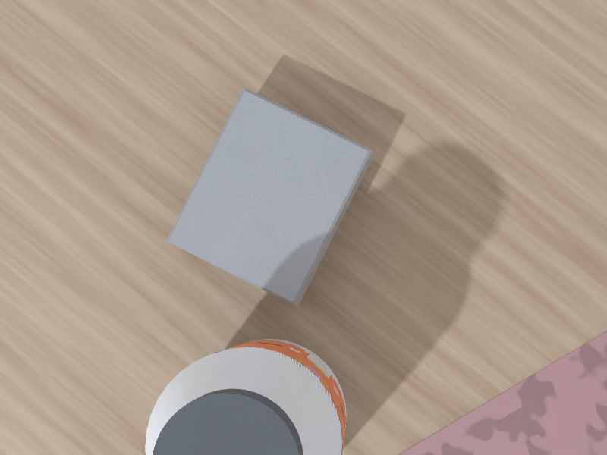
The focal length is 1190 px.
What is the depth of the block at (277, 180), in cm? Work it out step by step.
Actual size ~ 4.8 cm
Edge pixels: (231, 274), (309, 119)
Size in the image = sqrt((309 - 231)**2 + (274 - 119)**2) = 174 px
Depth = focal length * actual size / size in the image = 1190 * 4.8 / 174 = 32.8 cm
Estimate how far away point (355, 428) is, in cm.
35.0
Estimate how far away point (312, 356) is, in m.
0.336
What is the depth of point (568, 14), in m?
0.355
